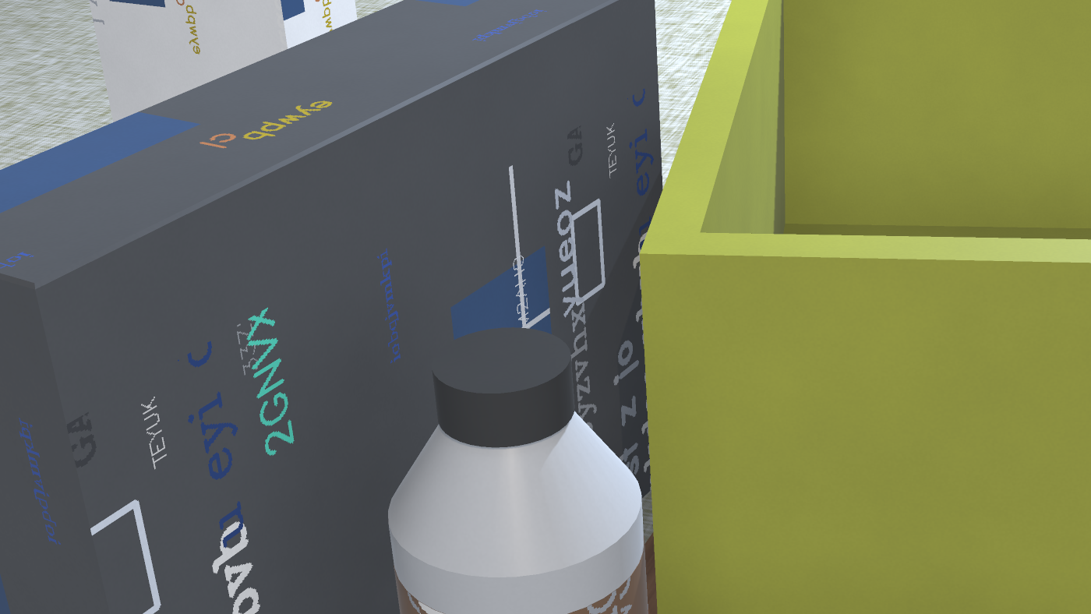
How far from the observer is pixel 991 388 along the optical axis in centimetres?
39.0

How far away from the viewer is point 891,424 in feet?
1.312

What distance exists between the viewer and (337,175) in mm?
364

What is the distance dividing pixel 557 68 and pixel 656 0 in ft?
2.017

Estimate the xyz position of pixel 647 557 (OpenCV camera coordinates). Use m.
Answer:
(0.031, 0.075, 0.487)

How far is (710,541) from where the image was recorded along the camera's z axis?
426 mm

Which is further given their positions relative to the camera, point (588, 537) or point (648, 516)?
point (648, 516)

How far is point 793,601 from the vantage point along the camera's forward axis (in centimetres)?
42.9

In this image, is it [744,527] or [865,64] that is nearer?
[744,527]

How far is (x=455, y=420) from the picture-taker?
345mm

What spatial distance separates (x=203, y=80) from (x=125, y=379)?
0.896ft

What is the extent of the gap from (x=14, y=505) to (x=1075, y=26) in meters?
0.455

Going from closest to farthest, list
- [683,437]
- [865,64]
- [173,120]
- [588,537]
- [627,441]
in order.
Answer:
[588,537] < [173,120] < [683,437] < [627,441] < [865,64]

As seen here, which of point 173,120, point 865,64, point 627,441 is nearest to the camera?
point 173,120

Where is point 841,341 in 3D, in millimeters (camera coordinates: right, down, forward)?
(71, 8, 393)

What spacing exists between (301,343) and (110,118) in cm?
57.0

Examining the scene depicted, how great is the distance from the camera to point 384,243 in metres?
0.383

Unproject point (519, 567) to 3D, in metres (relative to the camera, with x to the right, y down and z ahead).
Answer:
(-0.005, 0.054, 0.342)

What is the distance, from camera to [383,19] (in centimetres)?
44.2

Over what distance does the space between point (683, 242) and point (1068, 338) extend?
3.65 inches

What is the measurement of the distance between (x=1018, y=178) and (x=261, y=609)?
40.6cm

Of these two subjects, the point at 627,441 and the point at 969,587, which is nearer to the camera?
the point at 969,587

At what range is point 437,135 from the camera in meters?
0.391
